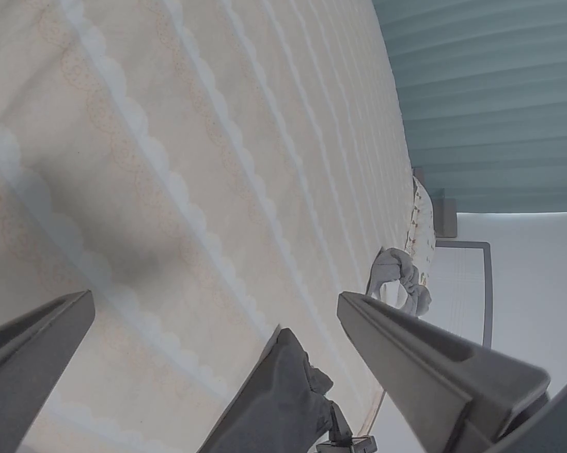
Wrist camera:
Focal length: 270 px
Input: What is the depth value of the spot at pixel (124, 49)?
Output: 12.3 centimetres
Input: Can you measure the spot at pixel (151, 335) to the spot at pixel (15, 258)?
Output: 10.5 centimetres
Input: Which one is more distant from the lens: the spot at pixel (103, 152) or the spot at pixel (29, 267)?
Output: the spot at pixel (103, 152)
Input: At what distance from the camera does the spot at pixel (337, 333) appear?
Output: 51.0 centimetres
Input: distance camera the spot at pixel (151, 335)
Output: 17.0 centimetres
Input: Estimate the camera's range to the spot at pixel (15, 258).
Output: 9.1 centimetres
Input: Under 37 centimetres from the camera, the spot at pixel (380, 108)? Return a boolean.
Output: false
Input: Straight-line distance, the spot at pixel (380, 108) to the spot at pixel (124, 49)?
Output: 80.6 centimetres
